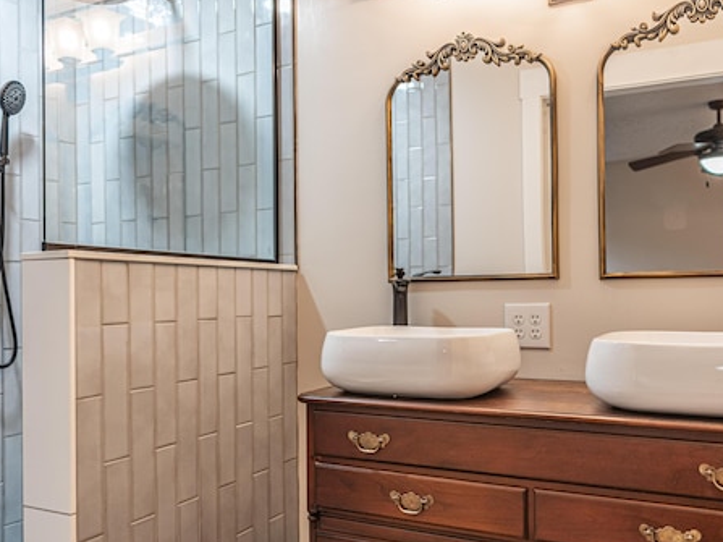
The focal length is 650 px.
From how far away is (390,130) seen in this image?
1.97 m

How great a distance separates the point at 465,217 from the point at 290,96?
0.74m

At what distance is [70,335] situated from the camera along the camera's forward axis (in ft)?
4.44

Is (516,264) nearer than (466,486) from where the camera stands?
No

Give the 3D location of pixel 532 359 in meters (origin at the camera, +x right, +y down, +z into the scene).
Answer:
(0.47, 0.24, 1.77)

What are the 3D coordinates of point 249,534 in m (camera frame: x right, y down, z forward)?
(-0.32, 0.76, 1.87)

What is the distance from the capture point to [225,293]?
1.79 m

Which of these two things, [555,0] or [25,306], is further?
[555,0]

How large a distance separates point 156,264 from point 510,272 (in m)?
0.93

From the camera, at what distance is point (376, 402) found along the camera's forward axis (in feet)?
4.99

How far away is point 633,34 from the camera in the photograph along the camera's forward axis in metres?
1.66

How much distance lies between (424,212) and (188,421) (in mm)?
876

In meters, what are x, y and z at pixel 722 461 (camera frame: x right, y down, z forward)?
(0.67, 0.35, 1.18)

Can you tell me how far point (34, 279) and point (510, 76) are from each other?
1.31 meters

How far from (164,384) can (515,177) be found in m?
1.07

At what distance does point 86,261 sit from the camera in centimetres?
139

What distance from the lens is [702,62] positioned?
1589 millimetres

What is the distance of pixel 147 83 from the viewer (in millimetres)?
1752

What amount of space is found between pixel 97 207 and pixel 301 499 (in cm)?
111

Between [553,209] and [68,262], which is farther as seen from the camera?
[553,209]

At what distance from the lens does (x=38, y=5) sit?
8.28ft
